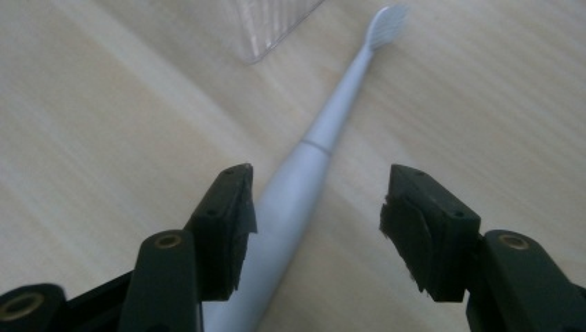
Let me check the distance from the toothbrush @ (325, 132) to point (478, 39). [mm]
Close to 101 millimetres.
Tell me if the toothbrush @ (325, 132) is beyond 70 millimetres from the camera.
yes
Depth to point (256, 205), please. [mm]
It's roughly 144 millimetres from the lens.
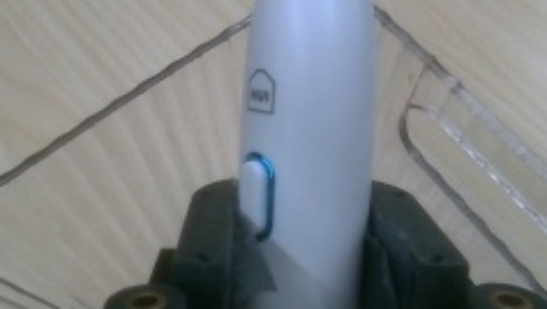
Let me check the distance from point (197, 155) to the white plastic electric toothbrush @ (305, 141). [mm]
Close to 134 millimetres.
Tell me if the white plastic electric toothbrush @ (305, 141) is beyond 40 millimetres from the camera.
yes
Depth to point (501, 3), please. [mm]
It's roughly 254 millimetres from the lens.
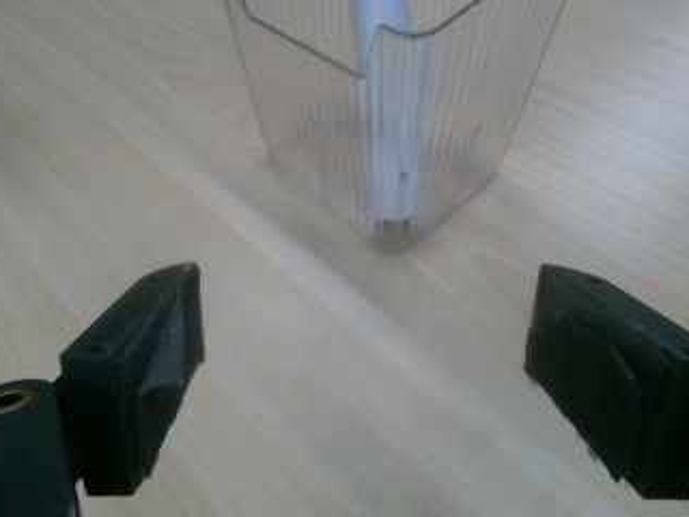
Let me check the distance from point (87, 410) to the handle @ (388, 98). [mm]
Close to 121 millimetres.
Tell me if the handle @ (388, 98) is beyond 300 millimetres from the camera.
no
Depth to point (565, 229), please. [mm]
It's roughly 223 millimetres from the lens.
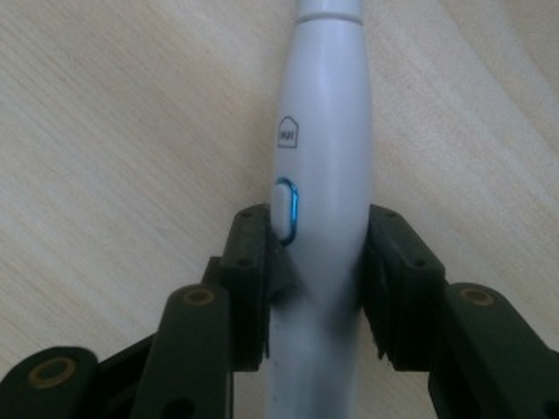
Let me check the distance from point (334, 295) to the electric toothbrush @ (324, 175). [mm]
Close to 27 millimetres.
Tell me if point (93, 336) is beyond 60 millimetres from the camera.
yes
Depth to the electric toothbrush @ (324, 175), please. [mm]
It's roughly 80 millimetres from the lens.
